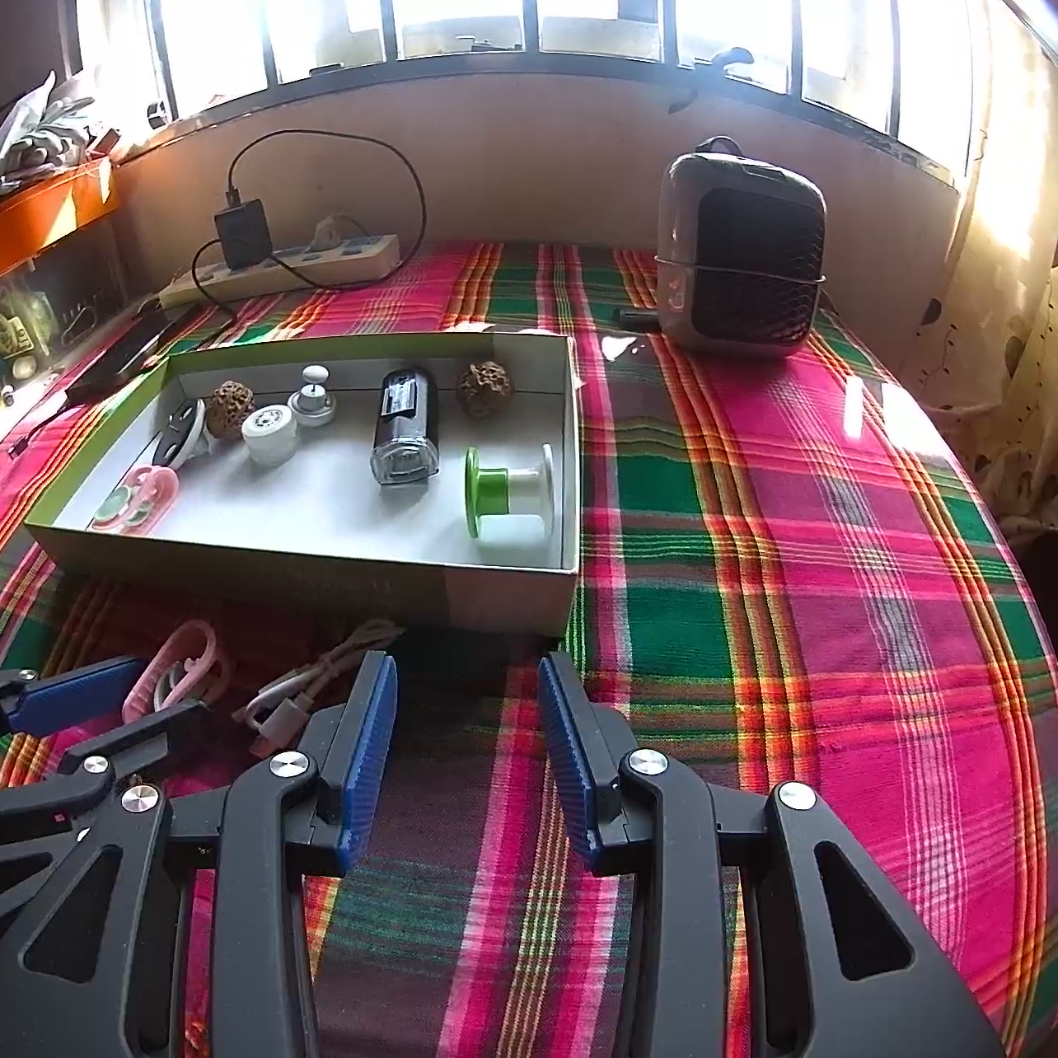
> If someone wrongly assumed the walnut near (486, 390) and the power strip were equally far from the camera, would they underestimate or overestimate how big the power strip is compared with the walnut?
underestimate
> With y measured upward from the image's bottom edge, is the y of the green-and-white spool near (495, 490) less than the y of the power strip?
yes
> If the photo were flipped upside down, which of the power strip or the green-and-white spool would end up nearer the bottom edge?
the power strip
